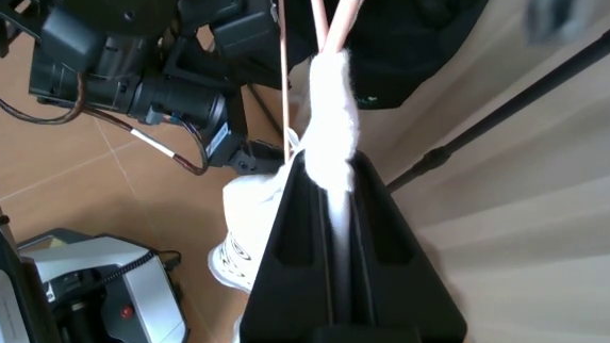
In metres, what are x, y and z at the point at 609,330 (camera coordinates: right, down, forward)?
(0.712, 0.372, 0.780)

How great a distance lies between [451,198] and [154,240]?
0.997 m

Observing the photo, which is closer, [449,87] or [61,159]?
[449,87]

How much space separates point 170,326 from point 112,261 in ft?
0.778

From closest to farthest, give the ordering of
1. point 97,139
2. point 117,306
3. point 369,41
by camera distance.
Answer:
point 369,41
point 117,306
point 97,139

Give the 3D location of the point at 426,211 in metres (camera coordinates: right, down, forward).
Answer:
(0.412, 0.135, 1.145)

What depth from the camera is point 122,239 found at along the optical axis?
0.967 metres

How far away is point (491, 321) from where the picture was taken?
3.561 feet

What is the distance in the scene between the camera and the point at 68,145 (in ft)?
3.986

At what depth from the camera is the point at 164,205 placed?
1.237 m

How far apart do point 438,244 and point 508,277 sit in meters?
0.241

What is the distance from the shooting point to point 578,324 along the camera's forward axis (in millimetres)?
841

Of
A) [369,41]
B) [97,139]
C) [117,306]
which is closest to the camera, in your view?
[369,41]

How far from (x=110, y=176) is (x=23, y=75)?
51.9 cm

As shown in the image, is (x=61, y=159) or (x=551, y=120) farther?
(x=61, y=159)

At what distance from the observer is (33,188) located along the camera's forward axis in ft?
3.752

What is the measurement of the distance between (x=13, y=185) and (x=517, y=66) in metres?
1.503

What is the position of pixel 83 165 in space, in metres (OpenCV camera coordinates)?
(-0.788, -0.021, 1.207)

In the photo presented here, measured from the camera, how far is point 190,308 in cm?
115.1

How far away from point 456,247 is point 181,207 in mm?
959

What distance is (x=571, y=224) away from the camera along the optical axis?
2.400ft

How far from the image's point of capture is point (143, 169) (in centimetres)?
125.5

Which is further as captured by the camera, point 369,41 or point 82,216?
point 82,216
